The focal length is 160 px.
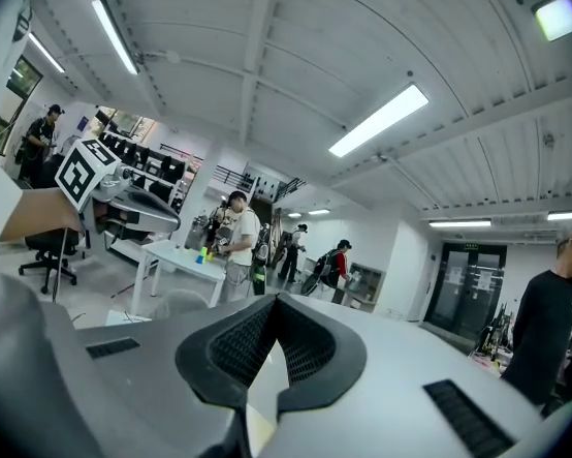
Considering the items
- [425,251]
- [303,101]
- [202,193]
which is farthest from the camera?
[425,251]

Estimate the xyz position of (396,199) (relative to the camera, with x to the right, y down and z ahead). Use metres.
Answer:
(2.363, -0.601, 2.896)

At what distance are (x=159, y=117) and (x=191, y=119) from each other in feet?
2.502

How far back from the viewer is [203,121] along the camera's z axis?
2.445m

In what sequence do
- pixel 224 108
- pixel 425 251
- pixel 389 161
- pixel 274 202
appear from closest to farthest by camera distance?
pixel 389 161, pixel 224 108, pixel 425 251, pixel 274 202

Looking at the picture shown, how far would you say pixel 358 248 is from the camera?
3459 millimetres

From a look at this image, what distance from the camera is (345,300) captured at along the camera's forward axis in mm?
3216

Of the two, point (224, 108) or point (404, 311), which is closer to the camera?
point (224, 108)

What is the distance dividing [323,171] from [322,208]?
1889 millimetres

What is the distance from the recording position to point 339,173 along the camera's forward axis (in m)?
2.892

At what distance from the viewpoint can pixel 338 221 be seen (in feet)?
14.883

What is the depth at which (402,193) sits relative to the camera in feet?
8.733

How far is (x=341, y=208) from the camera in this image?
4.601 metres

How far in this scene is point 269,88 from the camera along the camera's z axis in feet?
4.731

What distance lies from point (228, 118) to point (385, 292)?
4288 mm

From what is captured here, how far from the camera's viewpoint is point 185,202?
8.503 ft

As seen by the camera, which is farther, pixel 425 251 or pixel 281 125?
pixel 425 251

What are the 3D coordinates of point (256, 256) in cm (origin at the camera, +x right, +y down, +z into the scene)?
(-31.2, 30.0, 164.7)

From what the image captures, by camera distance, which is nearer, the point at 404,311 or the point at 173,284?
the point at 173,284

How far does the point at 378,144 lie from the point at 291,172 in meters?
1.654

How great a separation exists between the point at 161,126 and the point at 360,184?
936.0cm

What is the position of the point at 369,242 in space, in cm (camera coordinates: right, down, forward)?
(183.9, 31.7, 325.4)

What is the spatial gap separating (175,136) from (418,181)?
31.256 feet
